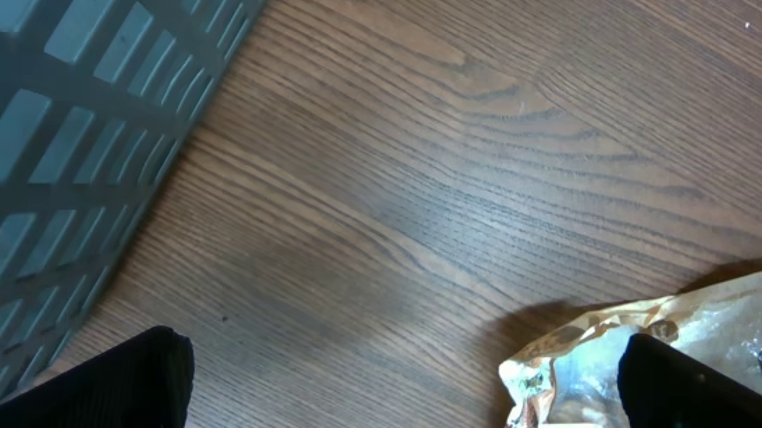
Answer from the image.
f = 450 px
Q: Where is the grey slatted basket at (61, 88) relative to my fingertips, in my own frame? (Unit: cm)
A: 9.8 centimetres left, then 4.3 centimetres up, then 5.9 centimetres forward
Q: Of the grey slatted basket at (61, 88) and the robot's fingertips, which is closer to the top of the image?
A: the grey slatted basket at (61, 88)
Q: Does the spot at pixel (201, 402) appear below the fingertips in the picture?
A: yes
